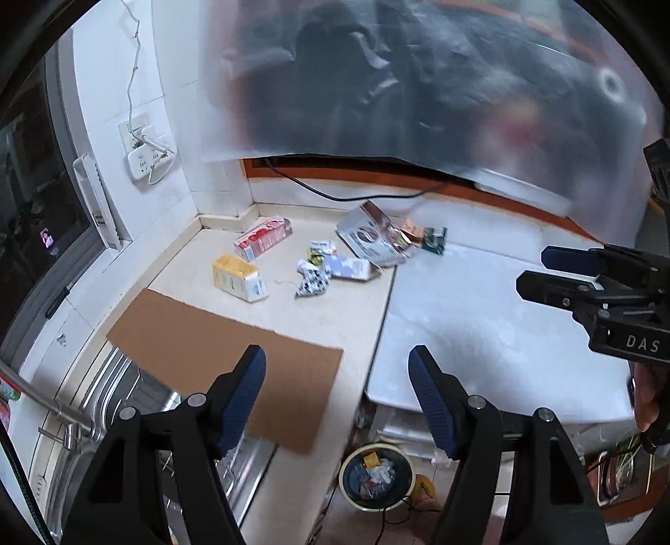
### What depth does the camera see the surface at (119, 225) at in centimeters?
41.4

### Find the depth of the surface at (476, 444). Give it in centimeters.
5.3

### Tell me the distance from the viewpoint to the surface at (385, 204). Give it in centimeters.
53.5

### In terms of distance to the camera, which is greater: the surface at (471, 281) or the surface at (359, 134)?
surface at (471, 281)

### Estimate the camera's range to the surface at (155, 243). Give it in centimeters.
51.8

